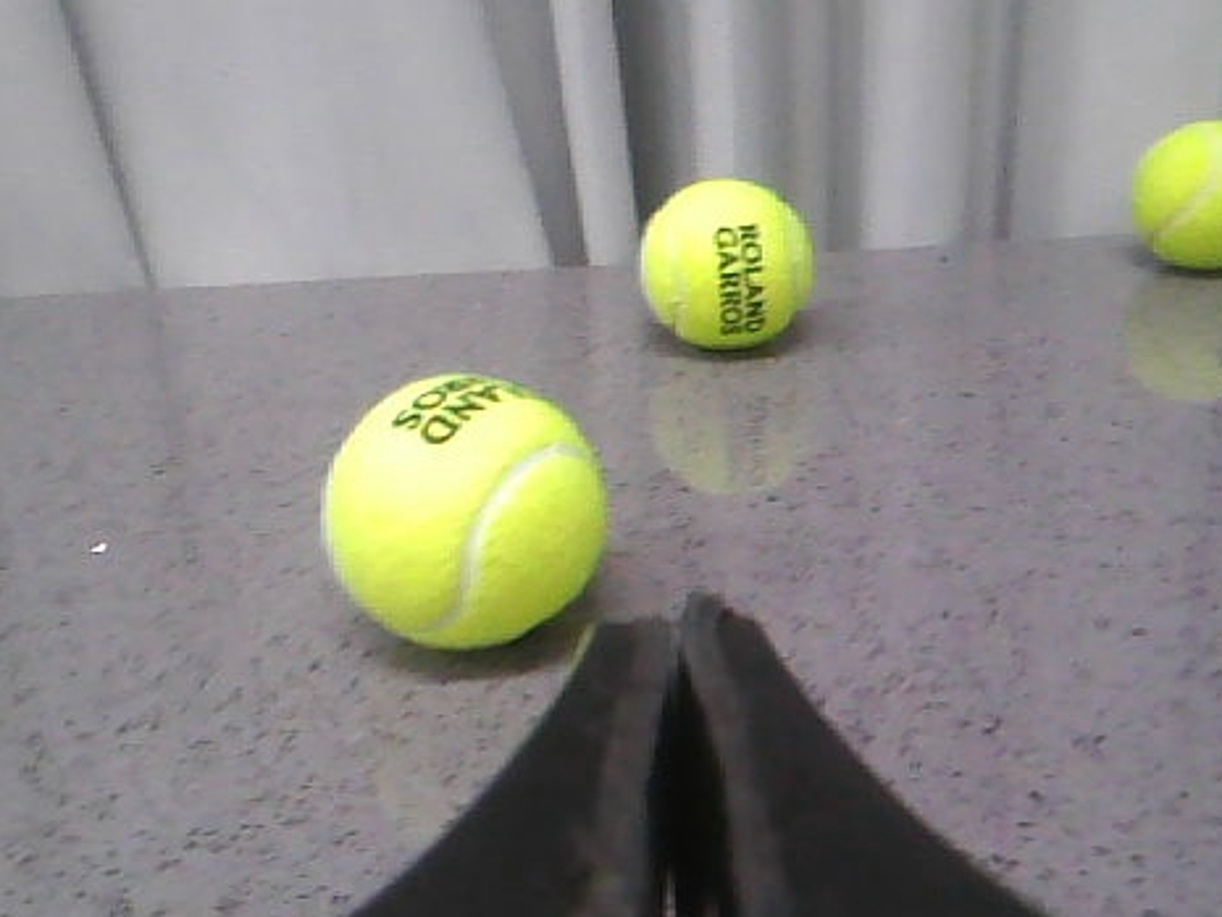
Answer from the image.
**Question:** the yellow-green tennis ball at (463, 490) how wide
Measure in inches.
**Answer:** Somewhere near 2.6 inches.

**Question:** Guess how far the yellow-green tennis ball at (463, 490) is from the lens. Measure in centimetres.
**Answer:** It's 29.3 centimetres away.

